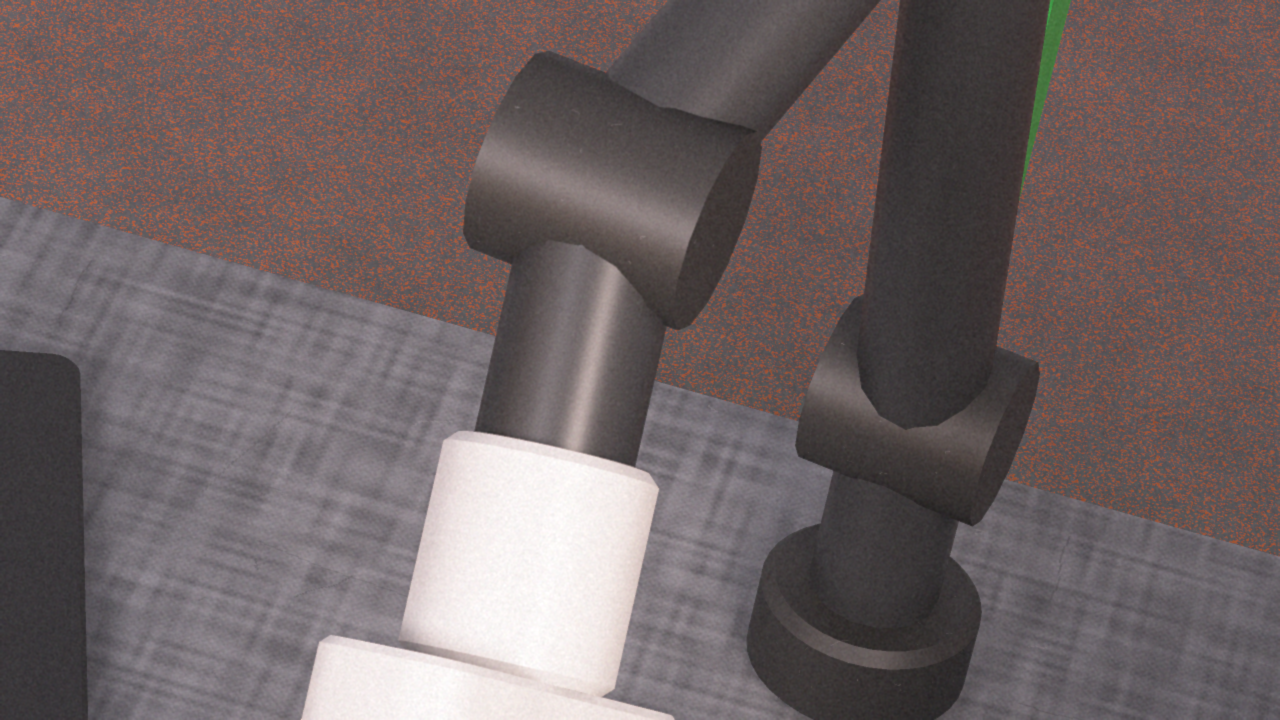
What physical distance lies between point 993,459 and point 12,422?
32.8 centimetres

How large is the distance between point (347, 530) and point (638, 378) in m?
0.41

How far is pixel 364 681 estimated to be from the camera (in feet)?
4.62

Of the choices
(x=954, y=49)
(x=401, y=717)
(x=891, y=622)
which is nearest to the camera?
(x=401, y=717)

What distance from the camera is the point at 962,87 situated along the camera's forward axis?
1.61 m

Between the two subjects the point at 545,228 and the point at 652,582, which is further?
the point at 652,582

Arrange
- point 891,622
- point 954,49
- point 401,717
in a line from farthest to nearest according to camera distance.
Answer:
point 891,622, point 954,49, point 401,717

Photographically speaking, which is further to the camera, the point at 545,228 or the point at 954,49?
the point at 954,49

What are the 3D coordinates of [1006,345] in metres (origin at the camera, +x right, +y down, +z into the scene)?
(0.230, -0.009, 3.534)

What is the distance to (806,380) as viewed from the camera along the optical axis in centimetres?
347.2

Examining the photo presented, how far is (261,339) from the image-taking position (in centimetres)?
191.6

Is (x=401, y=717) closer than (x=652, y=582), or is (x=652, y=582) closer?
(x=401, y=717)

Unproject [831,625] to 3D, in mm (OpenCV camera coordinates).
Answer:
(61, 84, 1793)

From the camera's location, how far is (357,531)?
6.054ft

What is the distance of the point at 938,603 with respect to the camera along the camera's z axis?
181.0 cm

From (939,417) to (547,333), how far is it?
0.32m

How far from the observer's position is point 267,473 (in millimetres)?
1861

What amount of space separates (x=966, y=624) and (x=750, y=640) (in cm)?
7.1

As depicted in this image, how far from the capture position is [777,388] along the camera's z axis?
3461 millimetres

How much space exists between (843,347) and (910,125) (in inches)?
5.31

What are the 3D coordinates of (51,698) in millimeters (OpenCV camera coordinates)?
(-182, 104, 1740)

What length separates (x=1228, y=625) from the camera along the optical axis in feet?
6.17

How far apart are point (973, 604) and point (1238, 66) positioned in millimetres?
2052
